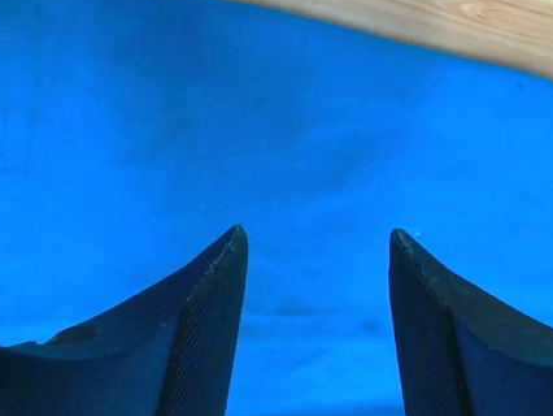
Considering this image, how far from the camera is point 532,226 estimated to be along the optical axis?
23.0cm

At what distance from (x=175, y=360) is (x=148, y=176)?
0.354 feet

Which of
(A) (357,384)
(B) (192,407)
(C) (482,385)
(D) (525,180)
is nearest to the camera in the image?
(C) (482,385)

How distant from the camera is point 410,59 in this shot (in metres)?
0.177

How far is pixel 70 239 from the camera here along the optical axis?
18.5 cm

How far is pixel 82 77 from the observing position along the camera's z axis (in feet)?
0.520

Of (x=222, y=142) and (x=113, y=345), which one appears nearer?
(x=113, y=345)

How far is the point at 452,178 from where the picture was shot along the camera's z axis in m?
0.207

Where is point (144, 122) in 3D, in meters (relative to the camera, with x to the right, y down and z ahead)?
(-0.043, -0.028, 0.170)

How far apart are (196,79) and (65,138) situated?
0.150 ft

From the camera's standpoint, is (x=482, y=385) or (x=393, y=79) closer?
(x=482, y=385)

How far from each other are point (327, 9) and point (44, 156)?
0.104m

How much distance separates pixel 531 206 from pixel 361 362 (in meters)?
0.111

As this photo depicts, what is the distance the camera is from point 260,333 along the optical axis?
0.228 metres

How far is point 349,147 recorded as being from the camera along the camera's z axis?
190 mm

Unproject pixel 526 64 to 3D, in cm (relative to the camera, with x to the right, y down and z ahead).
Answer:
(10.0, -5.7, 19.1)

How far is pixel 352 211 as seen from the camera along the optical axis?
0.672 feet

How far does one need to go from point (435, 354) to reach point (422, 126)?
0.120m

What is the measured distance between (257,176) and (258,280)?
4.8cm

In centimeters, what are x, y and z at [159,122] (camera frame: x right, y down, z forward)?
(-3.9, -2.8, 17.0)

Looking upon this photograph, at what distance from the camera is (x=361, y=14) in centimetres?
16.9

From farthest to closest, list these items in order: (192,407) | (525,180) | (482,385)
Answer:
(525,180) > (192,407) > (482,385)

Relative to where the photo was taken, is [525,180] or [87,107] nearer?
[87,107]
